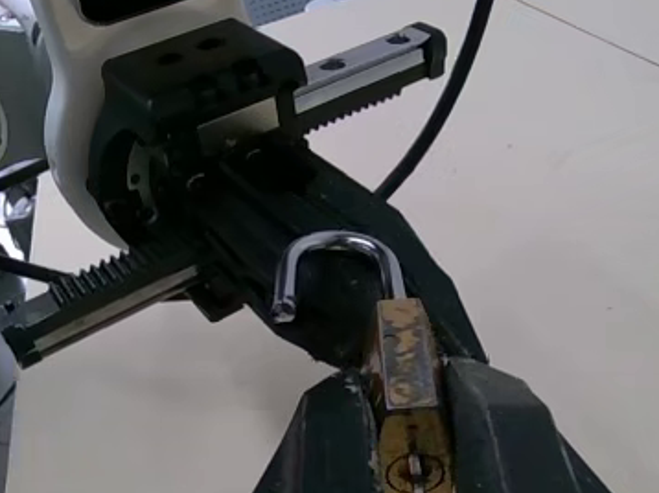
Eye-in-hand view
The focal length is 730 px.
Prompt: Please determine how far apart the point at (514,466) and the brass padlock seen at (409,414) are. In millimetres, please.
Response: roughly 21 mm

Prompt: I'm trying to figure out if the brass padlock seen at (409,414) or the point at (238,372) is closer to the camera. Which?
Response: Pretty sure it's the brass padlock seen at (409,414).

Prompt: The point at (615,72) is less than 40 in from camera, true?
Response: Yep

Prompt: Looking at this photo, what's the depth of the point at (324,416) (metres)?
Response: The point at (324,416) sits about 0.078 m away.

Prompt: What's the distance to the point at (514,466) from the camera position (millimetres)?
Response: Approximately 69 mm.

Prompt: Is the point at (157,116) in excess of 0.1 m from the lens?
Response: Yep

